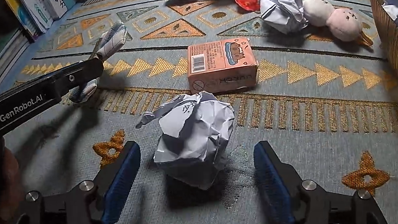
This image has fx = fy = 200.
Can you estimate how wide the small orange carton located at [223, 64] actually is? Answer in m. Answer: around 0.056 m
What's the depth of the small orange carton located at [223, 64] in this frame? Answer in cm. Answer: around 16.2 cm
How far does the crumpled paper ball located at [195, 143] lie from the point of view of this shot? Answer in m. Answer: around 0.101 m
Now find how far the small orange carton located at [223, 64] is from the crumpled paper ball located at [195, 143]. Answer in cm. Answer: around 8.1 cm
